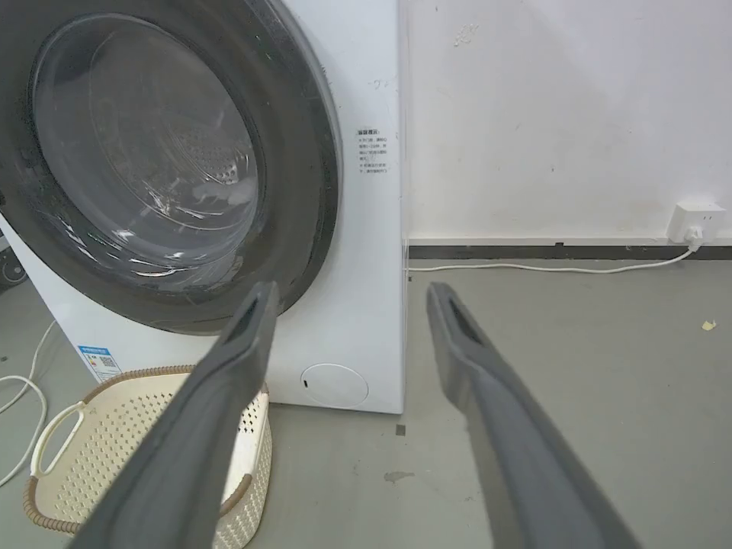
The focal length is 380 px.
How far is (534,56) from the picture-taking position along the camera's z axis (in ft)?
2.595

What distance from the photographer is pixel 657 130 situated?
841 mm

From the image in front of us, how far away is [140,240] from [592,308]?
0.920 m

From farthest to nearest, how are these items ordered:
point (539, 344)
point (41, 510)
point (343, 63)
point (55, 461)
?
1. point (539, 344)
2. point (55, 461)
3. point (41, 510)
4. point (343, 63)

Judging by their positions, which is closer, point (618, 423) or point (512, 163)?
point (618, 423)

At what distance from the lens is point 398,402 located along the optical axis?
619 mm

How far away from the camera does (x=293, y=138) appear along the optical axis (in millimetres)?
355

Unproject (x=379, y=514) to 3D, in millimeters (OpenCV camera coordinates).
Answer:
(19, 345, 537)

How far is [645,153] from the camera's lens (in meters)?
0.871

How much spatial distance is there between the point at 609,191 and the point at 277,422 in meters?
0.916

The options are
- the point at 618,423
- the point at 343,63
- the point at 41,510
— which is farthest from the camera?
the point at 618,423

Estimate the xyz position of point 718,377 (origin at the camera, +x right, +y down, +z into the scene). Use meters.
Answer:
(0.639, 0.188, 0.693)

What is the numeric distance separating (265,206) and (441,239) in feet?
2.319

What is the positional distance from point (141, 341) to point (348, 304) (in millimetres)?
383

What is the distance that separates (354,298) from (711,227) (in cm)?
94.2

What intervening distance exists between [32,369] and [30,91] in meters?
0.684

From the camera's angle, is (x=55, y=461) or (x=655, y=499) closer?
(x=55, y=461)

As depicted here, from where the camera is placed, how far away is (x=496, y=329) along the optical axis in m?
0.836

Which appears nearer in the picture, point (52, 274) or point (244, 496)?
point (244, 496)

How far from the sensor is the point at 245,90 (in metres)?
0.349

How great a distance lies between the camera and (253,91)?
34.6cm

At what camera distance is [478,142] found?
2.937 feet

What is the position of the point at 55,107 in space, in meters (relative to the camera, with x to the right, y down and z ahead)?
(-0.384, -0.207, 0.424)
